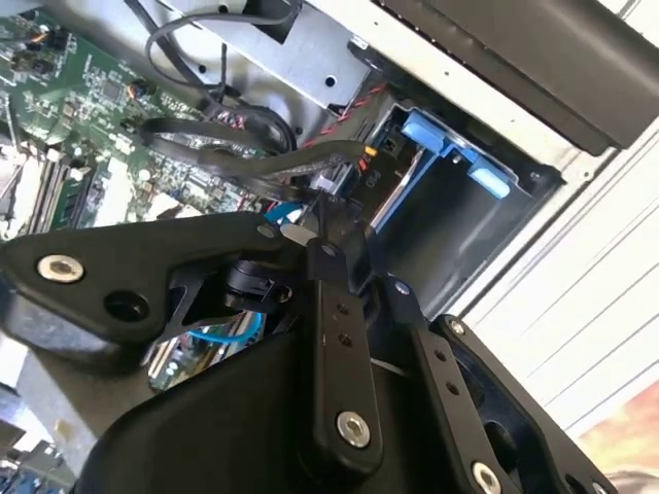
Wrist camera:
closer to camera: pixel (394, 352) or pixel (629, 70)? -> Pixel (394, 352).
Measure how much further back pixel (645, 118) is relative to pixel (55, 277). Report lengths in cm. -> 6.5 centimetres.
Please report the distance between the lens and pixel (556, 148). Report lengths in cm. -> 14.1 centimetres.
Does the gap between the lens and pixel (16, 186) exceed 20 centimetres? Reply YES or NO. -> YES.
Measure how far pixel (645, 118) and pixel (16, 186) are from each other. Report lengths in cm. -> 41.7 centimetres.
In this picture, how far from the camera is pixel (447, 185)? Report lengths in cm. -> 25.7 centimetres.
